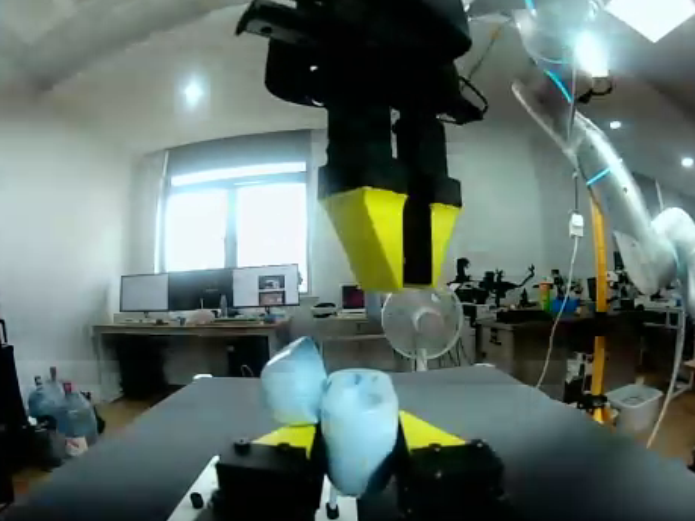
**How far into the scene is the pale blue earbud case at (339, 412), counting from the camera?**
About 8.3 cm.

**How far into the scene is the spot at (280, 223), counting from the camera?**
About 295.9 cm.

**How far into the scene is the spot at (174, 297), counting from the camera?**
About 242.6 cm.

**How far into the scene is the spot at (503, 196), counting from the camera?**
About 282.2 cm.

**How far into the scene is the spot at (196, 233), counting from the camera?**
About 294.9 cm.

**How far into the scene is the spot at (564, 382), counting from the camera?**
About 145.0 cm.

